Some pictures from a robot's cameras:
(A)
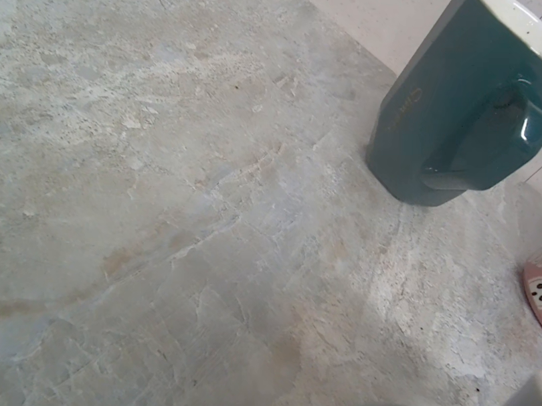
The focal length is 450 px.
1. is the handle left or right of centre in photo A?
right
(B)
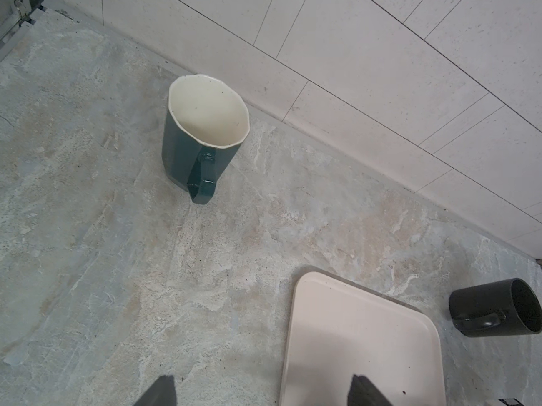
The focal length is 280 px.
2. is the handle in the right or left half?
right
